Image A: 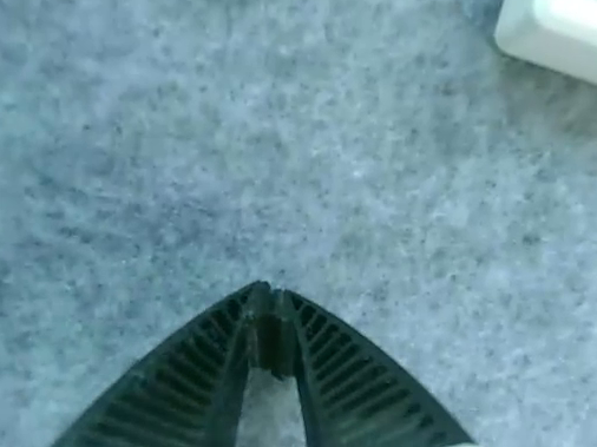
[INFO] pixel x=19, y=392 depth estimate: 5.4 inches
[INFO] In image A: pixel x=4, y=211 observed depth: 5.2 inches
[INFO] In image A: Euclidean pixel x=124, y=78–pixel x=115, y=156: 0.8 inches
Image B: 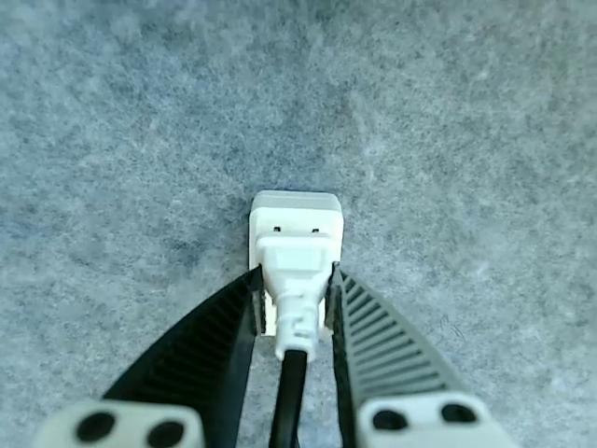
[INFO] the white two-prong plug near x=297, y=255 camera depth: 5.2 inches
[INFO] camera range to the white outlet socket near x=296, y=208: 5.4 inches
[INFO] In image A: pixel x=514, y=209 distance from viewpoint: 5.5 inches
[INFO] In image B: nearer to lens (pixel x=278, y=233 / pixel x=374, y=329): pixel x=374, y=329
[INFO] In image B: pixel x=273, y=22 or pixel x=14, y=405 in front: pixel x=273, y=22
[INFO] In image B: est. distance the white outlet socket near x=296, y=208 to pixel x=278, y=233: 0.4 inches
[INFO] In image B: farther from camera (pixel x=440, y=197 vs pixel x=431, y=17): pixel x=440, y=197
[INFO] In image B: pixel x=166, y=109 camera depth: 5.4 inches
